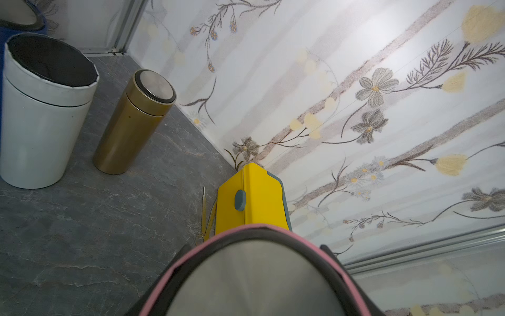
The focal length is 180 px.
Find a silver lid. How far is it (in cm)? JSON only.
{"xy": [156, 84], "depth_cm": 26.2}
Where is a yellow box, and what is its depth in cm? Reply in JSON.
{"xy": [253, 187], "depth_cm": 42.6}
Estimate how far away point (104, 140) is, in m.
0.297
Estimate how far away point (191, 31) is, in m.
0.505
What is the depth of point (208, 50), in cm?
52.1
